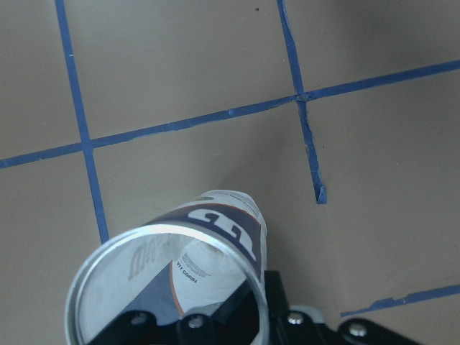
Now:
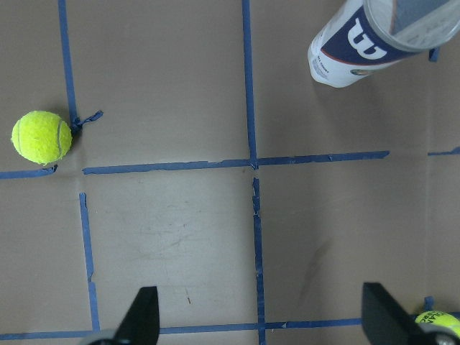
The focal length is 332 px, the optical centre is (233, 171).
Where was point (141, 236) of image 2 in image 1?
out of view
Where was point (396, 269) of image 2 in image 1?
out of view
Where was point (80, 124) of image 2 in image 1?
out of view
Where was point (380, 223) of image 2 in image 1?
out of view
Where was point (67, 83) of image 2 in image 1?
out of view
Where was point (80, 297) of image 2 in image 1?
out of view
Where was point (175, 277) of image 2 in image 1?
out of view
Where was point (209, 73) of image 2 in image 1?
[63, 256]
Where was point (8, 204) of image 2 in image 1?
out of view
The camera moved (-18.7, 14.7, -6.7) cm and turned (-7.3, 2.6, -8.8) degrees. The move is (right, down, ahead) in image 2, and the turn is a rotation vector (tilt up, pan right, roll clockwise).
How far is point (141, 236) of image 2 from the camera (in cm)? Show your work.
Same point in image 1: out of view, so can't triangulate
Depth by eye ~ 46.9 cm
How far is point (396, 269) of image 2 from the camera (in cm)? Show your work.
Same point in image 1: out of view, so can't triangulate
Depth by eye ~ 47.2 cm
